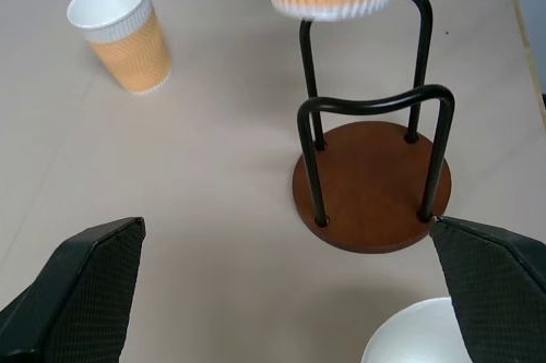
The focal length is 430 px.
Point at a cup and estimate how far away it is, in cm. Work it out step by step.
Position in the image: (133, 41)
Opposite edges: (90, 46), (159, 23)
Size in pixels = √((159 − 90)² + (46 − 23)²) = 73 px
Actual size ≈ 6.1 cm
Distance from the camera = focal length × actual size ÷ size in pixels = 430 × 6.1 ÷ 73 = 35.9 cm
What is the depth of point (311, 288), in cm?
27.1
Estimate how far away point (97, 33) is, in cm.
34.4
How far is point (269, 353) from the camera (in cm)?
25.5
